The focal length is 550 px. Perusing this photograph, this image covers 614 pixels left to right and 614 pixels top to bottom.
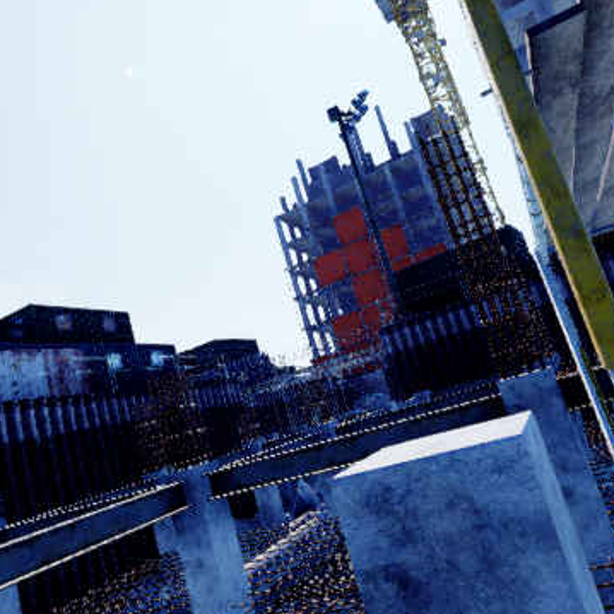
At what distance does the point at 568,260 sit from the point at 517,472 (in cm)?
65

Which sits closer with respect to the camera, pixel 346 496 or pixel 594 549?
pixel 346 496

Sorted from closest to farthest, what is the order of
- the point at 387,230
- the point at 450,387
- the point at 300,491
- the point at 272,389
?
the point at 450,387 < the point at 300,491 < the point at 272,389 < the point at 387,230

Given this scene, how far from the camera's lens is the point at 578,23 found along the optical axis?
172 cm

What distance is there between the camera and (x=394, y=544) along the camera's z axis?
1.63 m

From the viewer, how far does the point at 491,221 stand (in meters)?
6.76

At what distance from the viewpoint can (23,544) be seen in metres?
5.61

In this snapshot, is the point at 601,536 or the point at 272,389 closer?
the point at 601,536

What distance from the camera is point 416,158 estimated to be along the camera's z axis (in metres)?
65.7

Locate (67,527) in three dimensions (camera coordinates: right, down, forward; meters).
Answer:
(-2.68, 2.48, 6.12)

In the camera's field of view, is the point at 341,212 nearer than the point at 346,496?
No

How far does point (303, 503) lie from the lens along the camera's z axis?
25.5 m

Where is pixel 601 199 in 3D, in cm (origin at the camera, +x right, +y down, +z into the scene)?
(222, -81, 412)

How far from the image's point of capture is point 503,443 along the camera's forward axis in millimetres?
1519

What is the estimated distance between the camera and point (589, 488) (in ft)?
19.0

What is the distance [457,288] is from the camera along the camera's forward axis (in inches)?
987

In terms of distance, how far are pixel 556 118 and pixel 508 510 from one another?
1.73 m

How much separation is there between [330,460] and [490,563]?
597cm

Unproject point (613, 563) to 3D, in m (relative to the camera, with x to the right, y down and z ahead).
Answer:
(3.09, 2.59, 5.48)

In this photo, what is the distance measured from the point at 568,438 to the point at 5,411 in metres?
15.9

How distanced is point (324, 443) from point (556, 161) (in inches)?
236

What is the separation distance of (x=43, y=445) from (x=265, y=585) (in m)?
9.19

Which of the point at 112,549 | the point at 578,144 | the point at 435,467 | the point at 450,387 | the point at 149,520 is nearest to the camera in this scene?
the point at 435,467
